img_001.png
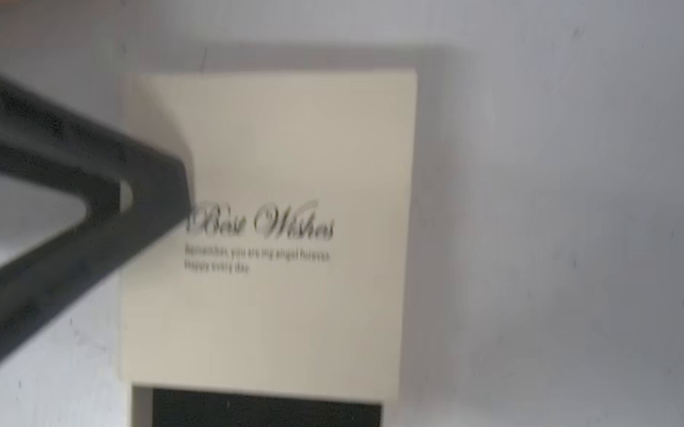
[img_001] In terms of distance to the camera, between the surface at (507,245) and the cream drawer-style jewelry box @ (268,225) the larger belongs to the surface at (507,245).
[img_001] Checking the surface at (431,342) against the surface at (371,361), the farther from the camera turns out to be the surface at (431,342).
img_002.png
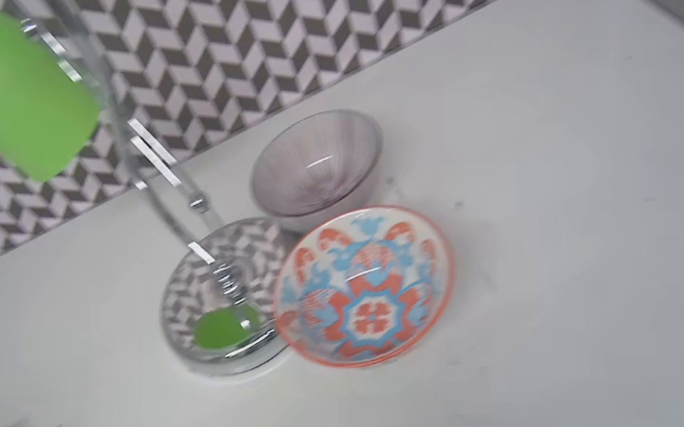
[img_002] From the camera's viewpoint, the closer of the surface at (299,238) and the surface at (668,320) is the surface at (668,320).
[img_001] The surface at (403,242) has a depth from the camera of 131mm.
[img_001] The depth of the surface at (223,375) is 125mm.
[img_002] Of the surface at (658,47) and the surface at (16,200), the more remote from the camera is the surface at (16,200).
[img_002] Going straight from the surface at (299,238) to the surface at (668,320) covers 234mm.
